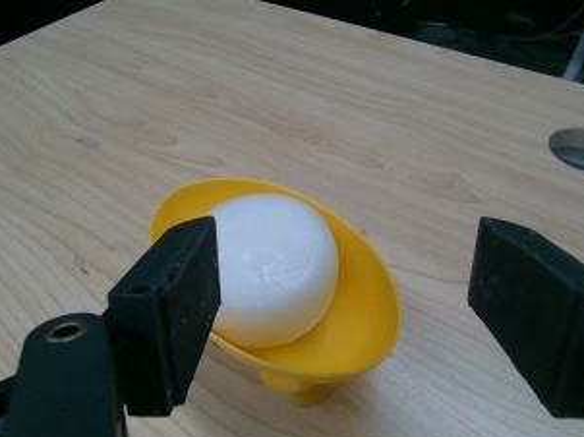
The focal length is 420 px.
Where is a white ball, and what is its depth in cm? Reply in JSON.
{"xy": [275, 240], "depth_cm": 17.1}
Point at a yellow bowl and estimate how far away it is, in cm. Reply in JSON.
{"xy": [370, 294], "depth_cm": 17.5}
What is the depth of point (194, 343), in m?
0.082
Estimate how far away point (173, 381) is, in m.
0.073
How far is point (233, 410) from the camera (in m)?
0.191
